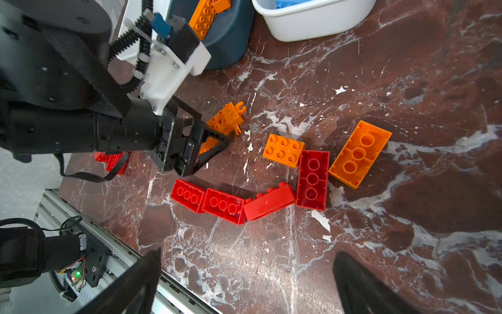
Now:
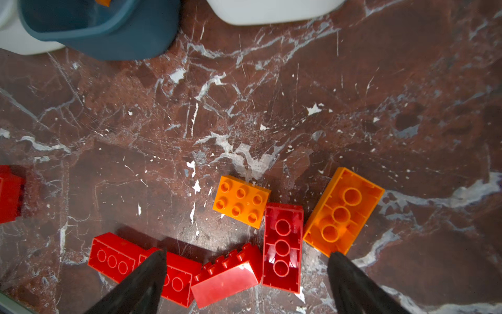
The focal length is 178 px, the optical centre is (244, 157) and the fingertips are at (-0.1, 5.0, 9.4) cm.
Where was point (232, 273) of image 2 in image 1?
[274, 194]
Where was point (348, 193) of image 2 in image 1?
[364, 138]
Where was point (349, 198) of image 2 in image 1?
[364, 141]
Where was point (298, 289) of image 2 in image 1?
[324, 208]
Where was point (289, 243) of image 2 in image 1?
[318, 175]
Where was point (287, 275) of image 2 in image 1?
[315, 198]
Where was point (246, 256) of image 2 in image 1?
[285, 184]
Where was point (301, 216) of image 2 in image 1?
[327, 156]
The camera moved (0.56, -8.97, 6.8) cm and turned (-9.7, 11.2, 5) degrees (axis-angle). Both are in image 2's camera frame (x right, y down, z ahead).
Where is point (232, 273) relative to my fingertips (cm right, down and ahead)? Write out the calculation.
Same point in image 1: (274, 194)
Lens distortion: small
Corrected for the turn = (274, 194) rotated by (9.7, -11.2, -5) degrees = (240, 162)
Disparity in y = 162 - 273 = -111 px
Pixels from centre = 162 - 157 = 5 px
Depth = (focal length * move down - pixels from centre * move ahead) / disparity = (178 * (-8.97) - 5 * 6.8) / (-111) = (-1596.66 - 34) / (-111) = -1630.66 / (-111) = 14.7 cm
Right of the camera: about -0.9 cm
Down from the camera: about 8.9 cm
From the fingertips = (right, down, depth) - fingertips = (-0.9, 8.9, 14.7) - (-0.1, 5.0, 9.4) = (-0.8, 3.9, 5.3) cm
Between the fingers? no
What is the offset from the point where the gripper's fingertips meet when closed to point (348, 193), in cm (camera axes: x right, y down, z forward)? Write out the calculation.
Same point in image 1: (364, 138)
Lens distortion: small
Corrected for the turn = (364, 138) rotated by (9.7, -11.2, -5) degrees = (319, 102)
Disparity in y = 102 - 193 = -91 px
Pixels from centre = 102 - 157 = -55 px
Depth = (focal length * move down - pixels from centre * move ahead) / disparity = (178 * (-8.97) - (-55) * 6.8) / (-91) = (-1596.66 - (-374)) / (-91) = -1222.66 / (-91) = 13.4 cm
Right of the camera: about 7.9 cm
Down from the camera: about 2.5 cm
From the fingertips = (right, down, depth) - fingertips = (7.9, 2.5, 13.4) - (-0.1, 5.0, 9.4) = (8.0, -2.5, 4.0) cm
Between the fingers? no
